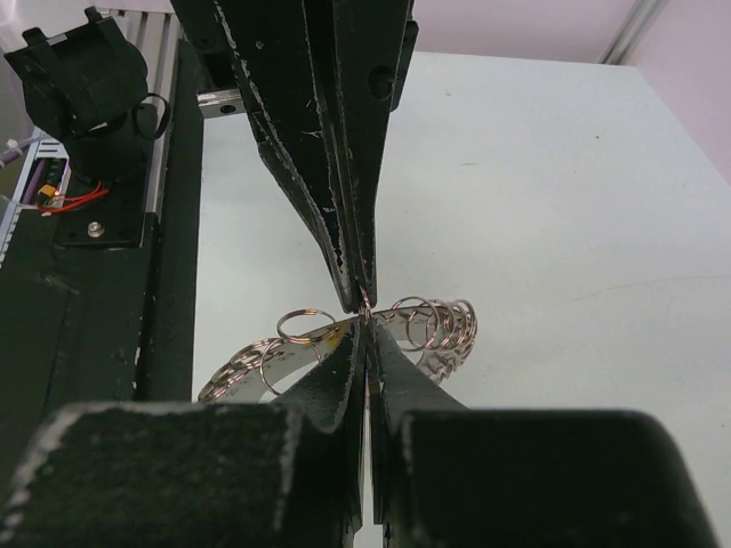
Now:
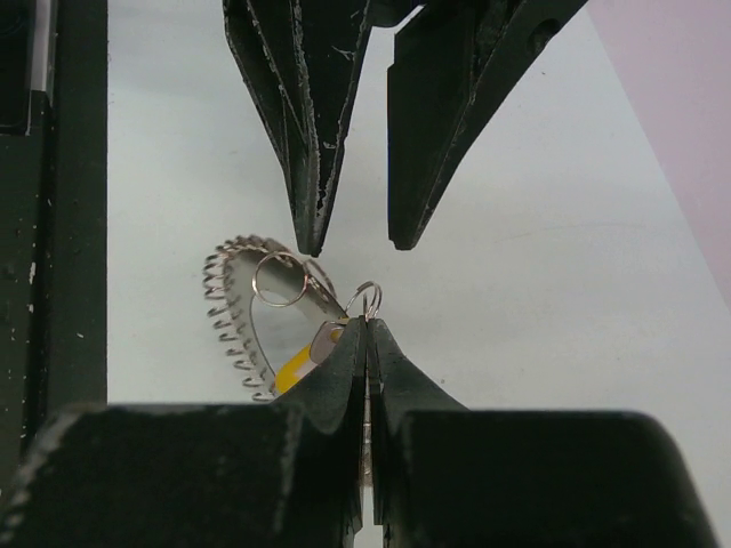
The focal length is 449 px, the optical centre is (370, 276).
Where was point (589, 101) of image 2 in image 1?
[651, 155]
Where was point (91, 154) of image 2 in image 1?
[186, 257]
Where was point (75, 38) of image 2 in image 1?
[179, 169]
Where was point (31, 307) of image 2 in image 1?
[134, 384]
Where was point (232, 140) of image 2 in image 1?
[298, 234]
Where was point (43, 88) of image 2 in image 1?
[154, 209]
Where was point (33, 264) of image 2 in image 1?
[138, 348]
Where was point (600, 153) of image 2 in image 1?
[670, 205]
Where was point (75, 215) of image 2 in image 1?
[172, 307]
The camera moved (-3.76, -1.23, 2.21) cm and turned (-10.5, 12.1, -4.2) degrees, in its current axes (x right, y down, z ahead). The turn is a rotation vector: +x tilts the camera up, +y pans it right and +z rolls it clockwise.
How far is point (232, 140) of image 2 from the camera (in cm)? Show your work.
Same point in image 1: (298, 234)
Lens distortion: small
Corrected for the turn = (298, 234) rotated by (10.5, -12.1, 4.2) degrees = (198, 134)
Disparity in x = 198 - 232 = -34 px
Pixels from centre = 198 - 370 = -172 px
Depth = (focal length * move right - pixels from centre * move ahead) / disparity = (449 * (-3.76) - (-172) * 2.21) / (-34) = (-1688.24 - (-380.12)) / (-34) = -1308.12 / (-34) = 38.5 cm
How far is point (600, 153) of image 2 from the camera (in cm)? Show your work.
Same point in image 1: (670, 205)
Lens distortion: small
Corrected for the turn = (670, 205) rotated by (10.5, -12.1, 4.2) degrees = (564, 148)
Disparity in x = 564 - 600 = -36 px
Pixels from centre = 564 - 370 = 194 px
Depth = (focal length * move right - pixels from centre * move ahead) / disparity = (449 * (-3.76) - 194 * 2.21) / (-36) = (-1688.24 - 428.74) / (-36) = -2116.98 / (-36) = 58.8 cm
